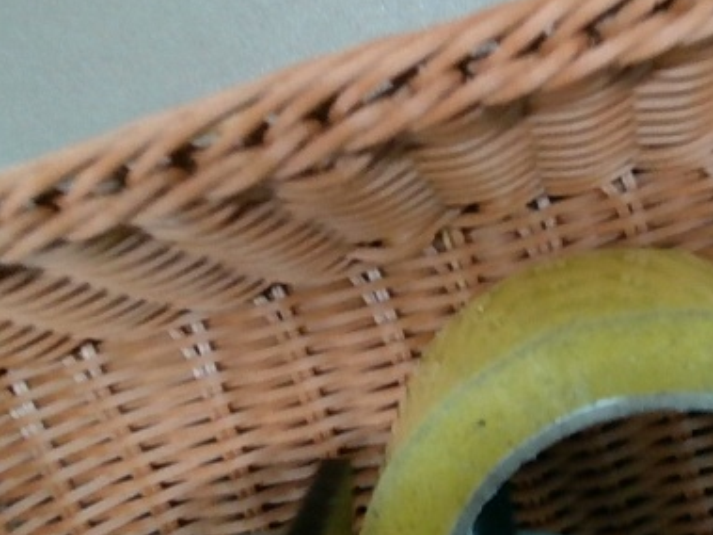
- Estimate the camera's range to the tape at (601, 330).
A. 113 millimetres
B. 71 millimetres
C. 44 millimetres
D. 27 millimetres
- A
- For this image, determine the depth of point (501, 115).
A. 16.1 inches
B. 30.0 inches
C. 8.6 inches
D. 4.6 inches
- D
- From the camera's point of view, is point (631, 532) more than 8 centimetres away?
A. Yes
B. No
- A
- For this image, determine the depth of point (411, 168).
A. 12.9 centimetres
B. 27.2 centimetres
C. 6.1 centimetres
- A
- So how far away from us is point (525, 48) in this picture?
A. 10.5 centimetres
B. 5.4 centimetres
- A
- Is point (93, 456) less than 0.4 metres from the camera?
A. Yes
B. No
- A
